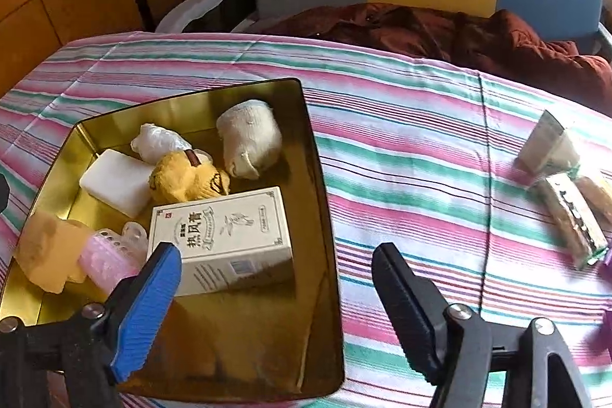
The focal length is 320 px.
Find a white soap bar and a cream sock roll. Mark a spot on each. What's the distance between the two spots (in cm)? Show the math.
White soap bar: pixel (116, 183), depth: about 30.3 cm
Cream sock roll: pixel (251, 138), depth: about 27.9 cm
Offset across the image: about 15.1 cm
Depth offset = 30.3 - 27.9 = 2.4 cm
Total distance = sqrt(offset across the image^2 + depth offset^2) = sqrt(15.1^2 + 2.4^2) = 15.3 cm
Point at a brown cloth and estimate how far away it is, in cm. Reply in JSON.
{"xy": [464, 35], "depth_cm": 62.3}
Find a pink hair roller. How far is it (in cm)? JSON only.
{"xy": [110, 261], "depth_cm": 21.7}
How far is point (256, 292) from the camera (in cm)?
22.9
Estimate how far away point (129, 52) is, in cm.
56.8
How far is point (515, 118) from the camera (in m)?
0.314
